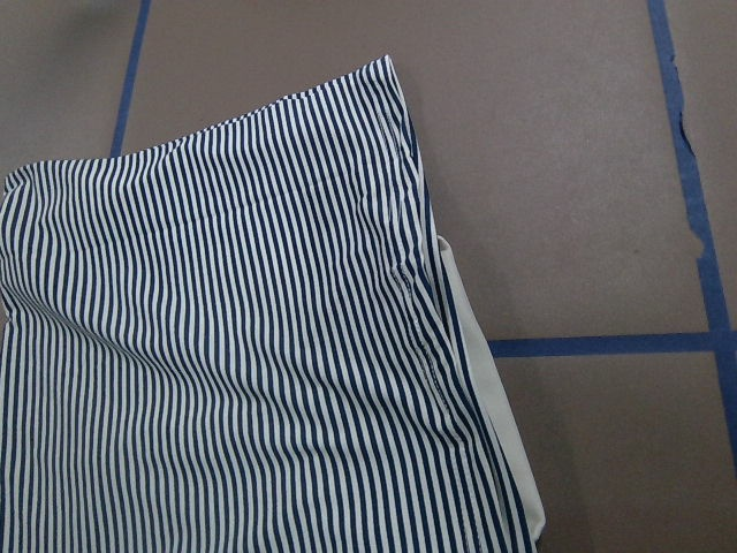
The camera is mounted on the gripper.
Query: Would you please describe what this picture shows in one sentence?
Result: A piece of navy and white striped cloth, with a plain cream edge showing along its right side, lies on a brown surface marked with lines of blue tape.
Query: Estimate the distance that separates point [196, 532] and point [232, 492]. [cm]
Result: 3.1
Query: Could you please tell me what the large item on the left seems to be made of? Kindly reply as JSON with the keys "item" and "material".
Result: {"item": "large item on the left", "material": "fabric"}
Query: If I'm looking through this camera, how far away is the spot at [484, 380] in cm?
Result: 28.8
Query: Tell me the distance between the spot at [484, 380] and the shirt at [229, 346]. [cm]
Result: 15.4
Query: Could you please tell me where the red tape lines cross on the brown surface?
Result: The tape lines are actually blue, and they meet toward the right side of the picture.
